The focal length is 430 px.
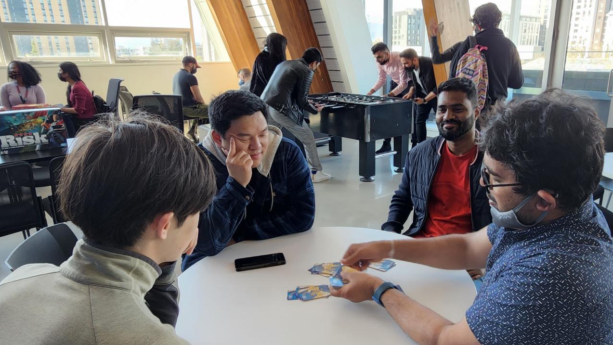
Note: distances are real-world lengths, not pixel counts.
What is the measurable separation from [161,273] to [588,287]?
96 centimetres

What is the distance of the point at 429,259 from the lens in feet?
4.63

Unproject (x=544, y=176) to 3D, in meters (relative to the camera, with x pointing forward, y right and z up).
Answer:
(0.92, 0.54, -0.01)

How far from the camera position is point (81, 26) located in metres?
7.43

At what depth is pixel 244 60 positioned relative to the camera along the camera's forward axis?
8.31 m

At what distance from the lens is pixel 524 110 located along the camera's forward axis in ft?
3.22

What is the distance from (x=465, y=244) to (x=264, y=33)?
6965 millimetres

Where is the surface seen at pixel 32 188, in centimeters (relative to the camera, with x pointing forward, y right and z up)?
(278, -157, -10)

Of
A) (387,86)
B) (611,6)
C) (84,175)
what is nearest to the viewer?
(84,175)

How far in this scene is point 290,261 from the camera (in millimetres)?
1540

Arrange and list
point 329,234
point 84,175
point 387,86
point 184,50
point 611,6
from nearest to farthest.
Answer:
point 84,175 → point 329,234 → point 611,6 → point 387,86 → point 184,50

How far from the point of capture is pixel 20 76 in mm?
5287

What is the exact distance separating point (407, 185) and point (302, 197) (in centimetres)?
59

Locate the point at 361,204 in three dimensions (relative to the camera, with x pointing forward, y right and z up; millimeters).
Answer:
(4131, 552, -316)

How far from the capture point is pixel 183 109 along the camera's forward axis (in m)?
6.98

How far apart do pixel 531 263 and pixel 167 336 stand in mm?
737

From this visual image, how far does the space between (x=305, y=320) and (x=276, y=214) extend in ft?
2.35

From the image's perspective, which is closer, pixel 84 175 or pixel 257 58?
pixel 84 175

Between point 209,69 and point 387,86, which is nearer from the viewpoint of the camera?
point 387,86

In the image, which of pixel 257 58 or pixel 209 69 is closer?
pixel 257 58

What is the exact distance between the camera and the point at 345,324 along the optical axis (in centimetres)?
115

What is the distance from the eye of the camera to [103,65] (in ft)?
24.9

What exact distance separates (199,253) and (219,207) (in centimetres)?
20
